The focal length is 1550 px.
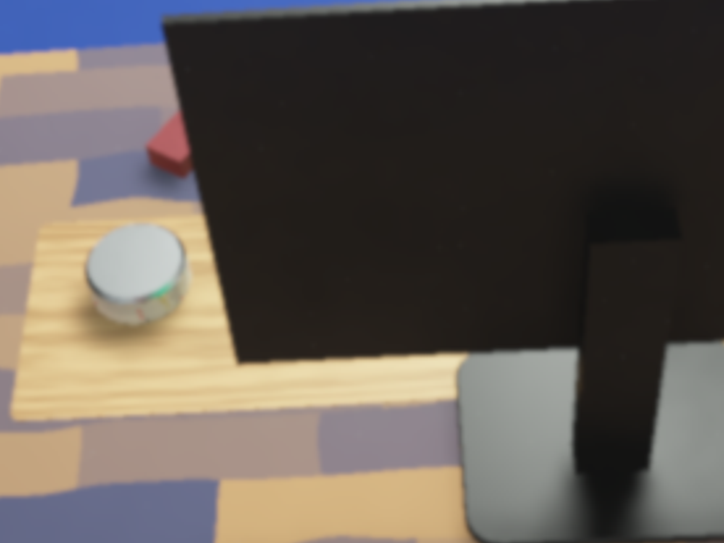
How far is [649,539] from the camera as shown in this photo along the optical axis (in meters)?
1.117

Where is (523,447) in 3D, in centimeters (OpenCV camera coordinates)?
(12.0, 13.0, 116.8)

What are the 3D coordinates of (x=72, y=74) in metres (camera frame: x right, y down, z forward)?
(-0.277, -0.187, 1.459)

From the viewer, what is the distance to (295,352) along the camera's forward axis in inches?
42.16

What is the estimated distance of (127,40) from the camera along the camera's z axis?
2403 mm

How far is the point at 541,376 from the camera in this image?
1205mm

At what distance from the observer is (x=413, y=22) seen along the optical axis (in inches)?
32.57

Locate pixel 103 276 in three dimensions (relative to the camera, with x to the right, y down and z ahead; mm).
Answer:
(-211, 4, 1261)

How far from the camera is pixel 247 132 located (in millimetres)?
894

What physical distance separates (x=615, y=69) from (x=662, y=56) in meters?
0.027

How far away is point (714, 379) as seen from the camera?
3.916ft

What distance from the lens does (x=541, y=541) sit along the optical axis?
1.121 m

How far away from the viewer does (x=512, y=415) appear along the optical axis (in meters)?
1.185
